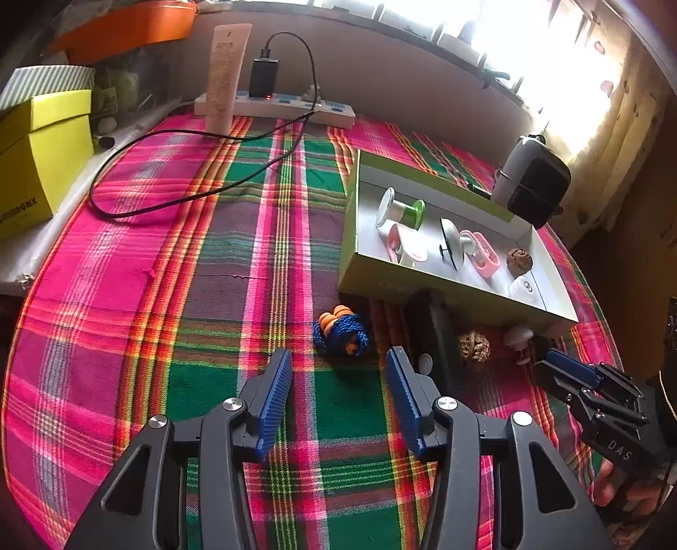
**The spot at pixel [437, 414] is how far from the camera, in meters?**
That's 0.072 meters.

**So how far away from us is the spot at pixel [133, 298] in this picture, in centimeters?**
Somewhere near 12.2 centimeters.

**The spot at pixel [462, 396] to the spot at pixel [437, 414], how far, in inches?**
It comes to 2.2 inches.

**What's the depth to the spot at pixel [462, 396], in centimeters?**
Its depth is about 11.5 centimeters.

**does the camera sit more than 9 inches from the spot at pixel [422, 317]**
no

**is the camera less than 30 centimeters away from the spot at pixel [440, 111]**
no

